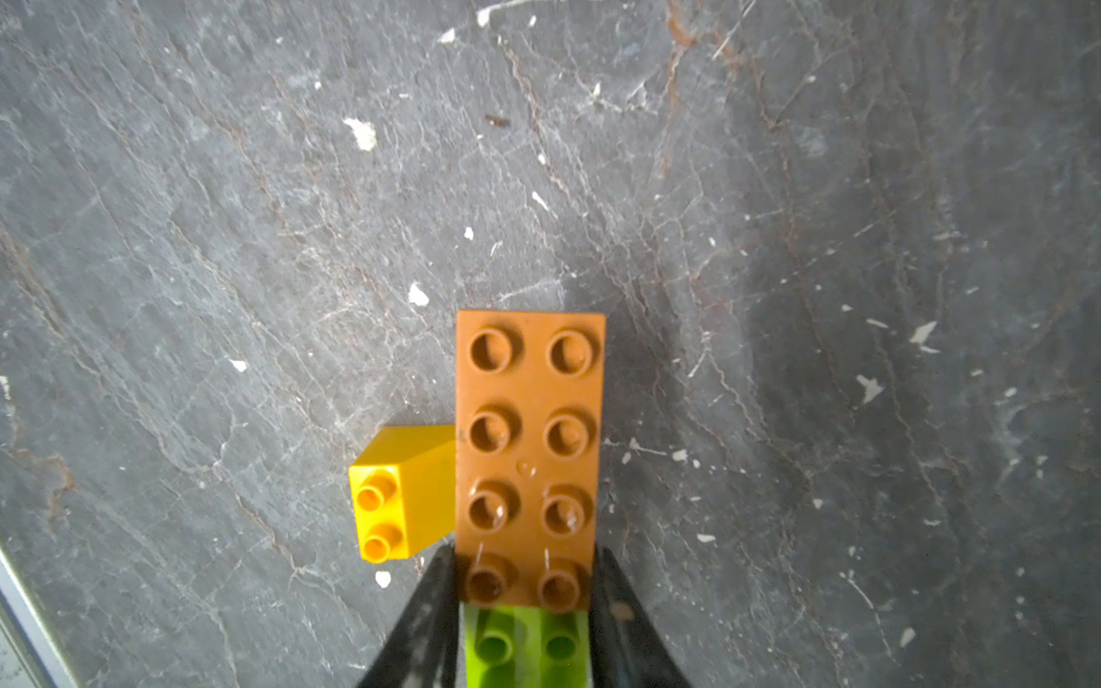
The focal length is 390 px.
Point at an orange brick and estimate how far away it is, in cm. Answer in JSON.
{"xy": [529, 359], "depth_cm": 8.0}
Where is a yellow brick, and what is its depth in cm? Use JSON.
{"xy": [403, 471], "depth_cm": 12.0}
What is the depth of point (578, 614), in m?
0.084
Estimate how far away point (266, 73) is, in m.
0.119
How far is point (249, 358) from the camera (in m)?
0.139
